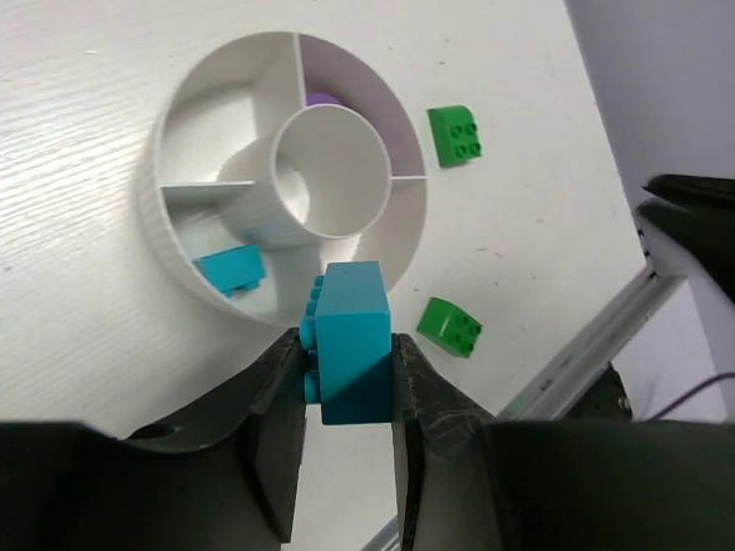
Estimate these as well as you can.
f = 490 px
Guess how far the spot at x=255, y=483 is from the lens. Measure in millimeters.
79
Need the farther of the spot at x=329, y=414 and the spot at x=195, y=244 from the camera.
spot at x=195, y=244
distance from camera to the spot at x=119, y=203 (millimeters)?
286
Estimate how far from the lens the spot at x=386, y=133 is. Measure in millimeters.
297
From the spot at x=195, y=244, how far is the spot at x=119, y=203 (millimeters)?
49
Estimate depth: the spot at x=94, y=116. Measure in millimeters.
279
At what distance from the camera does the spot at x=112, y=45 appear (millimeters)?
284
